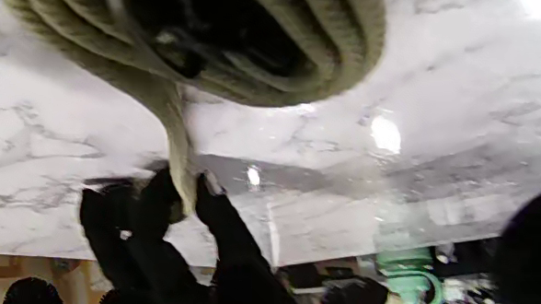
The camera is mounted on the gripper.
What depth would a depth sensor at the camera report for the point at <371, 99>? Round it. 25 cm.
Is the point at <428, 197> at a shallower depth than the point at <403, 251>? Yes.
Tell me the distance between the camera and the point at <13, 203>. Round it. 34 cm.
I need to know: is the point at <44, 207> nearer the camera than the point at <190, 235> is? Yes.
